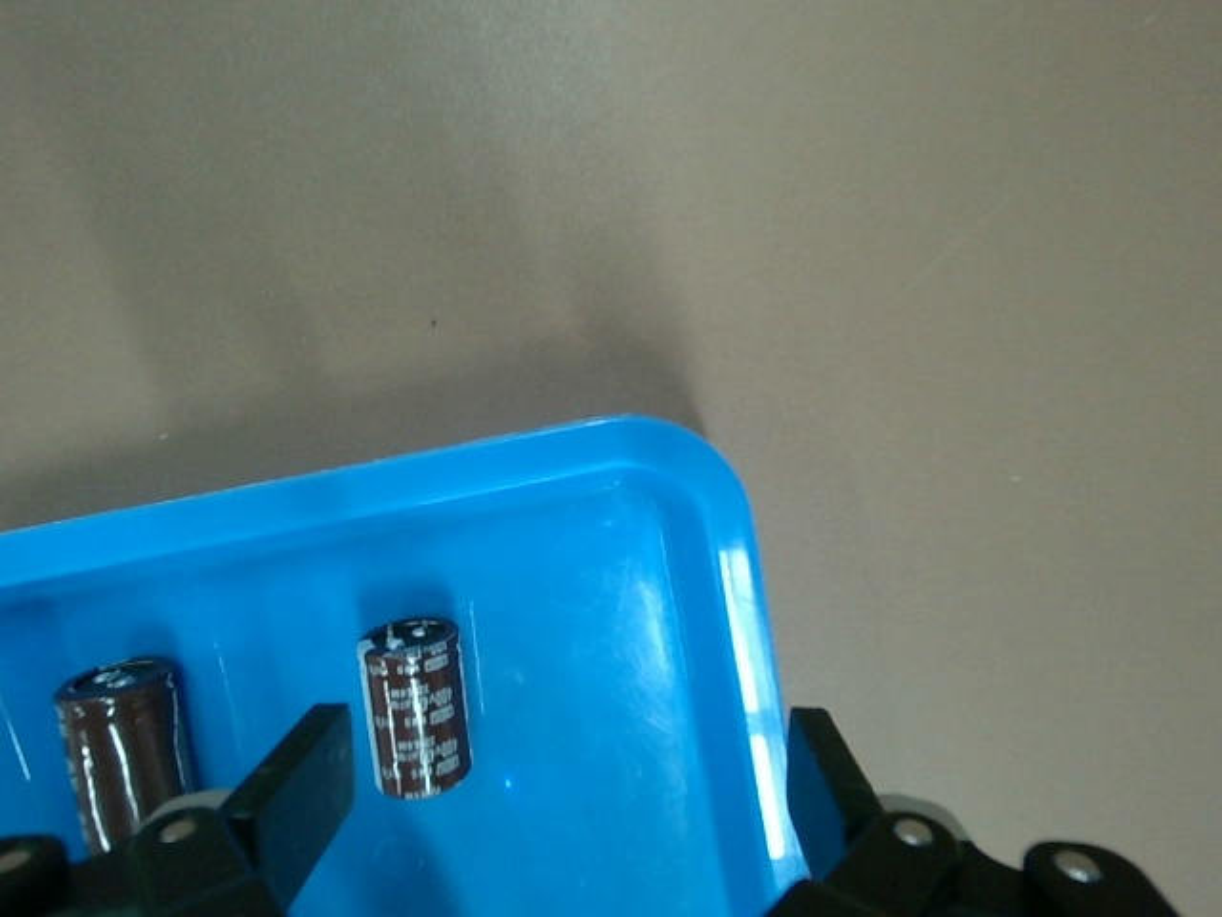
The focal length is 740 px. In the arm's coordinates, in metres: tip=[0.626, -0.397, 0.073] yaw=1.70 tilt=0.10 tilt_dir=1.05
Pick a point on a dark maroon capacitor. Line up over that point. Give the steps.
Dark maroon capacitor: pixel (409, 658)
Spot straight below the gripper: (566, 623)
Gap right in the image ≈ -0.045 m
Gap up in the image ≈ 0.003 m
Image right, in the arm's axes = (cos(yaw), sin(yaw)) = (cos(1.70), sin(1.70)) = (-0.129, 0.992)
Image up, in the arm's axes = (-sin(yaw), cos(yaw)) = (-0.992, -0.129)
Move = gap right × image right + gap up × image up = -0.045 × (-0.129, 0.992) + 0.003 × (-0.992, -0.129) = (0.003, -0.045) m
Goal = tip + move = (0.626, -0.397) + (0.003, -0.045) = (0.629, -0.442) m
Length of the move = √(0.003² + (-0.045)²) = 0.045 m
Lined up already (within 0.02 m)? 0.045 ≥ 0.02, so no
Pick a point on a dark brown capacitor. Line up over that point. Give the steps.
Dark brown capacitor: pixel (121, 711)
Spot straight below the gripper: (566, 623)
Gap right in the image ≈ -0.128 m
Gap up in the image ≈ -0.012 m
Image right, in the arm's axes = (cos(yaw), sin(yaw)) = (cos(1.70), sin(1.70)) = (-0.129, 0.992)
Image up, in the arm's axes = (-sin(yaw), cos(yaw)) = (-0.992, -0.129)
Move = gap right × image right + gap up × image up = -0.128 × (-0.129, 0.992) + (-0.012) × (-0.992, -0.129) = (0.028, -0.125) m
Goal = tip + move = (0.626, -0.397) + (0.028, -0.125) = (0.654, -0.522) m
Length of the move = √(0.028² + (-0.125)²) = 0.128 m
Lined up already (within 0.02 m)? 0.128 ≥ 0.02, so no
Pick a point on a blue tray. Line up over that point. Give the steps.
Blue tray: pixel (587, 549)
Spot straight below the gripper: (566, 623)
Gap right in the image ≈ 0.007 m
Gap up in the image ≈ 0.025 m
Image right, in the arm's axes = (cos(yaw), sin(yaw)) = (cos(1.70), sin(1.70)) = (-0.129, 0.992)
Image up, in the arm's axes = (-sin(yaw), cos(yaw)) = (-0.992, -0.129)
Move = gap right × image right + gap up × image up = 0.007 × (-0.129, 0.992) + 0.025 × (-0.992, -0.129) = (-0.026, 0.004) m
Goal = tip + move = (0.626, -0.397) + (-0.026, 0.004) = (0.600, -0.393) m
Length of the move = √((-0.026)² + 0.004²) = 0.026 m
Lined up already (within 0.02 m)? 0.026 ≥ 0.02, so no
